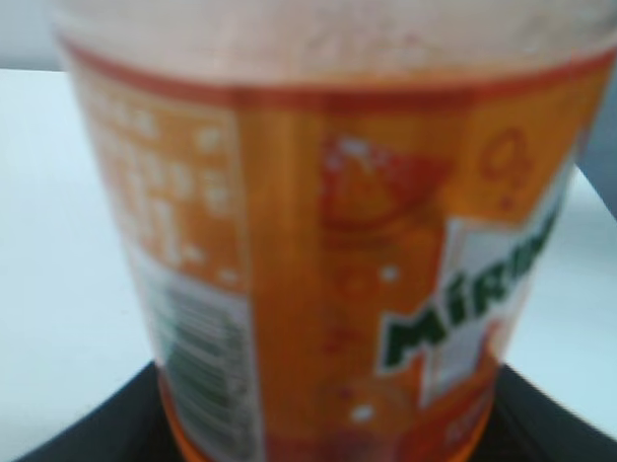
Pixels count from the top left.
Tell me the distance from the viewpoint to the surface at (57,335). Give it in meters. 0.224 m
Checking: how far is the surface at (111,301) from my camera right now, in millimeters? 237 mm
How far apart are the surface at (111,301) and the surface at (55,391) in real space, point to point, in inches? 1.9 in
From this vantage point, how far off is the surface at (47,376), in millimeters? 208 mm
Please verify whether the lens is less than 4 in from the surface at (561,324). no
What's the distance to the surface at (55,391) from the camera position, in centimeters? 20.1 cm
